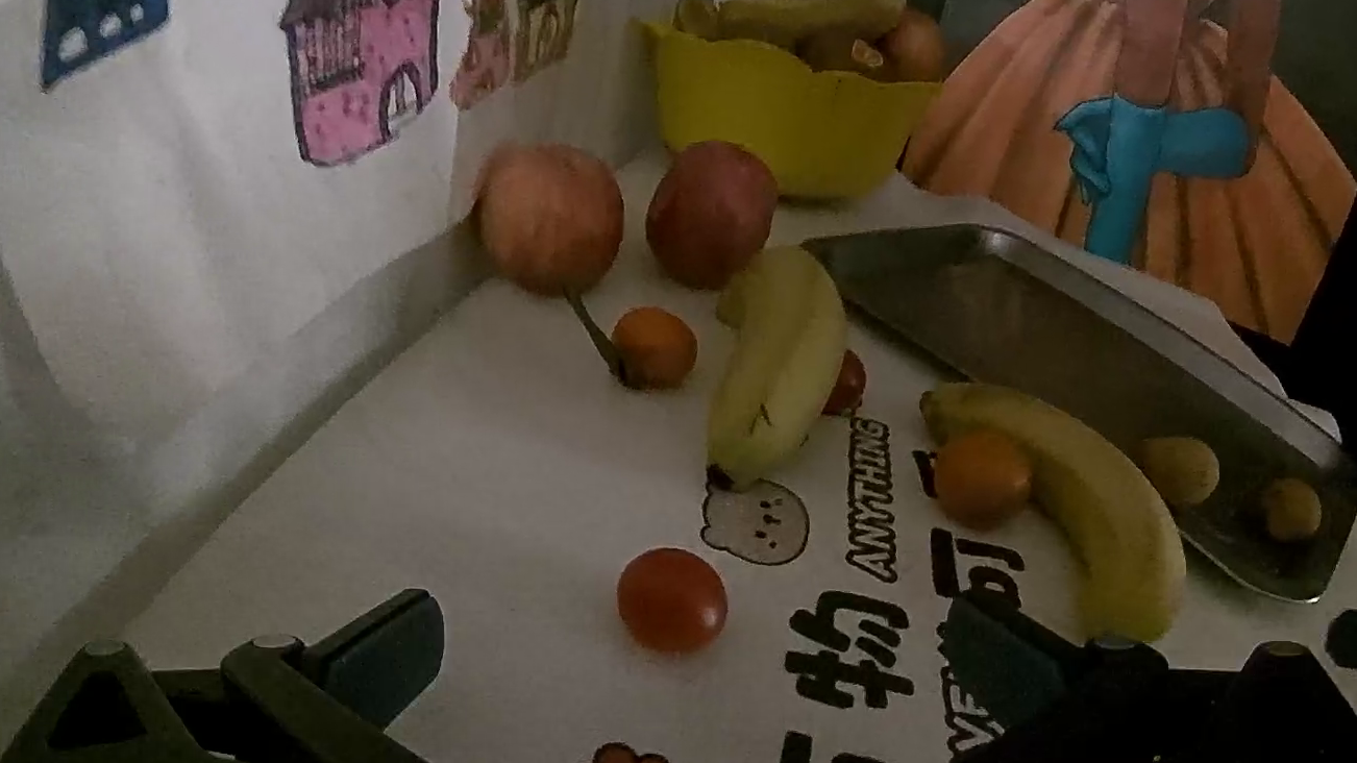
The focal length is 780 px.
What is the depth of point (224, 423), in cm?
18.4
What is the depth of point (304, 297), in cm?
19.4
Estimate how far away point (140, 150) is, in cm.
12.6
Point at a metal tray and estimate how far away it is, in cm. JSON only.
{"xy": [989, 304], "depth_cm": 41.2}
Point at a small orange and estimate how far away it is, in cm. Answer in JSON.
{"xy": [984, 473], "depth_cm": 23.3}
